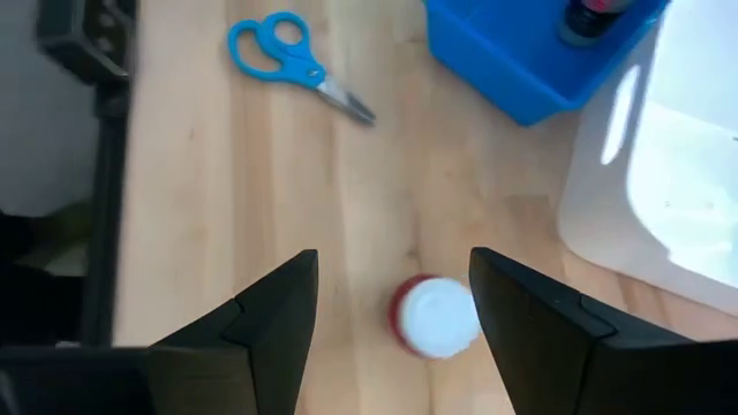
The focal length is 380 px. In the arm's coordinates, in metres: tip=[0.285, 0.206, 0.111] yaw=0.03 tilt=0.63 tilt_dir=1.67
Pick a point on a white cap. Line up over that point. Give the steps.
White cap: pixel (439, 321)
Spot straight below the gripper: (395, 289)
Offset right in the image ≈ 0.014 m
Offset up in the image ≈ -0.015 m
Image right, in the arm's axes = (cos(yaw), sin(yaw)) = (cos(0.03), sin(0.03)) = (1.000, 0.030)
Image up, in the arm's axes = (-sin(yaw), cos(yaw)) = (-0.030, 1.000)
Move = offset right * image right + offset up * image up = 0.014 * (1.000, 0.030) + (-0.015) * (-0.030, 1.000) = (0.014, -0.015) m
Target = tip + move = (0.285, 0.206) + (0.014, -0.015) = (0.299, 0.191) m
Length of the move = sqrt(0.014^2 + (-0.015)^2) = 0.021 m
Lined up to begin with (within 0.02 m)? 0.021 >= 0.02, so no
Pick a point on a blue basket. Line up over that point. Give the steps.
Blue basket: pixel (488, 44)
Spot straight below the gripper: (395, 289)
Offset right in the image ≈ 0.053 m
Offset up in the image ≈ 0.129 m
Image right, in the arm's axes = (cos(yaw), sin(yaw)) = (cos(0.03), sin(0.03)) = (1.000, 0.030)
Image up, in the arm's axes = (-sin(yaw), cos(yaw)) = (-0.030, 1.000)
Move = offset right * image right + offset up * image up = 0.053 * (1.000, 0.030) + 0.129 * (-0.030, 1.000) = (0.049, 0.131) m
Target = tip + move = (0.285, 0.206) + (0.049, 0.131) = (0.334, 0.337) m
Length of the move = sqrt(0.049^2 + 0.131^2) = 0.140 m
Lined up to begin with (within 0.02 m)? 0.140 >= 0.02, so no
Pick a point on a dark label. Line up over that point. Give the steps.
Dark label: pixel (588, 22)
Spot straight below the gripper: (395, 289)
Offset right in the image ≈ 0.132 m
Offset up in the image ≈ 0.173 m
Image right, in the arm's axes = (cos(yaw), sin(yaw)) = (cos(0.03), sin(0.03)) = (1.000, 0.030)
Image up, in the arm's axes = (-sin(yaw), cos(yaw)) = (-0.030, 1.000)
Move = offset right * image right + offset up * image up = 0.132 * (1.000, 0.030) + 0.173 * (-0.030, 1.000) = (0.127, 0.177) m
Target = tip + move = (0.285, 0.206) + (0.127, 0.177) = (0.412, 0.383) m
Length of the move = sqrt(0.127^2 + 0.177^2) = 0.218 m
Lined up to begin with (within 0.02 m)? 0.218 >= 0.02, so no
